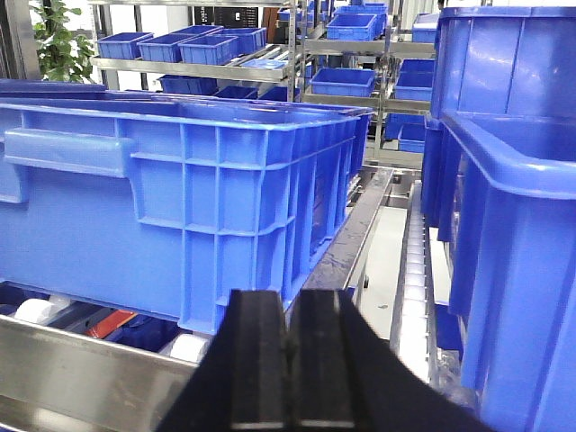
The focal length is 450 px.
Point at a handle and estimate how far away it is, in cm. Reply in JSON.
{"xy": [83, 153], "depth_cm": 31.9}
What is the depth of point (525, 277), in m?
0.25
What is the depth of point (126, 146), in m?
0.31
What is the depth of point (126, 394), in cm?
29.3
